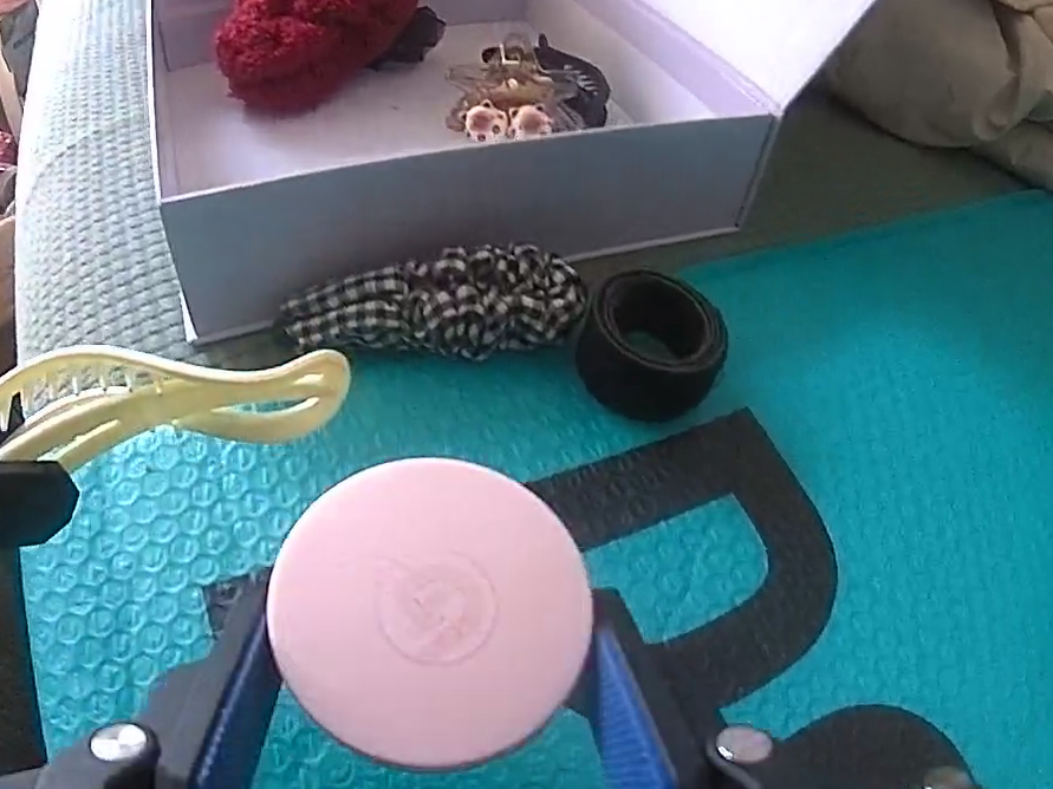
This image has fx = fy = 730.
To lose sight of the mailer as quickly as possible by panning, which way should the camera go, left or right?
Answer:
left
If you stood where the camera is, facing the same way, which way, left or right, would you turn your head to look straight at the mailer?
Answer:
right
